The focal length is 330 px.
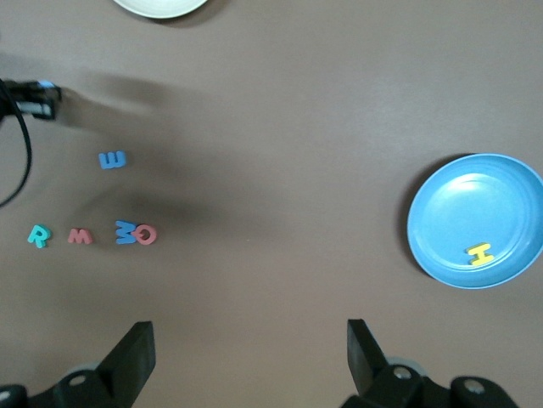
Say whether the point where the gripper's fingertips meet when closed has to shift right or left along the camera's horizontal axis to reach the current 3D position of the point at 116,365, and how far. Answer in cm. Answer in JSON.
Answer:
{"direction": "left", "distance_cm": 4.4}

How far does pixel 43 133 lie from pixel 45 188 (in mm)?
86

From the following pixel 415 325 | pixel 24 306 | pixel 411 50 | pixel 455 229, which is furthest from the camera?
pixel 24 306

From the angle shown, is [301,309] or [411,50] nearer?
[411,50]

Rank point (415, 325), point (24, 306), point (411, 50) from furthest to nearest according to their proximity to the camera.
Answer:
point (24, 306) → point (415, 325) → point (411, 50)

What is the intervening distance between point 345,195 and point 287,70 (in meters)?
0.20

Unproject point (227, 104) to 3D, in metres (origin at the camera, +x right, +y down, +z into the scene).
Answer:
(-0.066, -0.145, 0.473)

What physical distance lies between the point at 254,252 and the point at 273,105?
222 millimetres

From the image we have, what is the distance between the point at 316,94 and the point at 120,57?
0.28 meters

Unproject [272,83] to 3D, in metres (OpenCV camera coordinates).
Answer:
(-0.001, -0.172, 0.464)

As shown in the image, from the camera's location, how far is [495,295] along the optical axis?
50.5 centimetres

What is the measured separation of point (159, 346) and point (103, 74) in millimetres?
443

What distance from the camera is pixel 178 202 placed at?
50.6cm

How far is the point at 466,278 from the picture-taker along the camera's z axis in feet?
1.59

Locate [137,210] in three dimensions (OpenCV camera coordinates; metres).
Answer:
(-0.212, 0.008, 0.512)

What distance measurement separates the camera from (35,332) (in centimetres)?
56.9

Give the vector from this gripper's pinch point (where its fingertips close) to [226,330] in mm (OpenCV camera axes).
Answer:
(-66, 148, 381)

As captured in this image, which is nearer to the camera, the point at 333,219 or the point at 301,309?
the point at 333,219

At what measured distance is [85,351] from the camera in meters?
0.57

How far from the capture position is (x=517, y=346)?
519mm

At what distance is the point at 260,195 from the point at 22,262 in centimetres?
41.7

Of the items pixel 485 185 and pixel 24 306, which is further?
pixel 24 306

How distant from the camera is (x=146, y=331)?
0.455 feet

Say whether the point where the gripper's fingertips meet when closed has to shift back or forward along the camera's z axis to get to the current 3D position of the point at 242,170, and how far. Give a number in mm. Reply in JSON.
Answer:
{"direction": "forward", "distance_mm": 326}

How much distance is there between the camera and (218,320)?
1.778 ft

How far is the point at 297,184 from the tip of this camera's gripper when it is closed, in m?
0.34

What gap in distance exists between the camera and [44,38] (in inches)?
18.50
